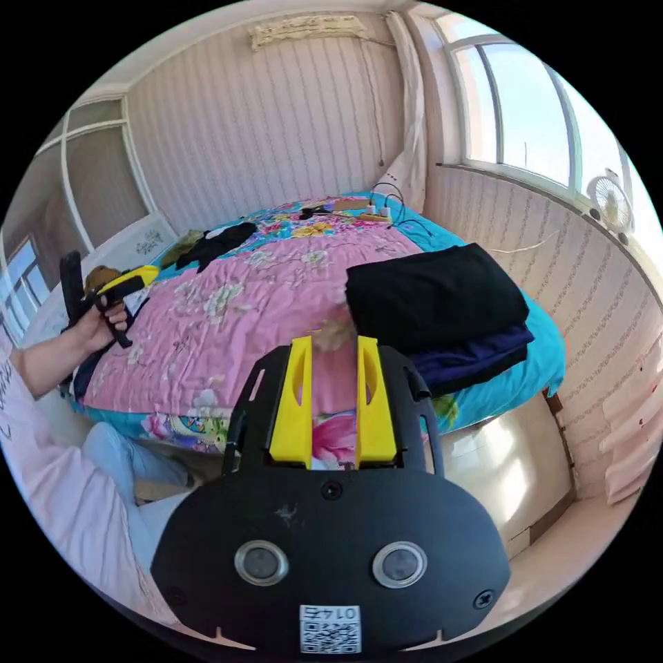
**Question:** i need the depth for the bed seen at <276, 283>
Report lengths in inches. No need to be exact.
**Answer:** 21

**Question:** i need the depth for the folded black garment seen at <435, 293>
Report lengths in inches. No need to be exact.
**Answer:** 11

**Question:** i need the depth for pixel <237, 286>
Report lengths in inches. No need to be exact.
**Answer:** 23

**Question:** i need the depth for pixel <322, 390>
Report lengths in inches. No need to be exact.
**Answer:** 12

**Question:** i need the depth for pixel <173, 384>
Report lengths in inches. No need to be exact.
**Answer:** 14

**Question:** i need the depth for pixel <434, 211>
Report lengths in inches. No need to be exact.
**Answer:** 54

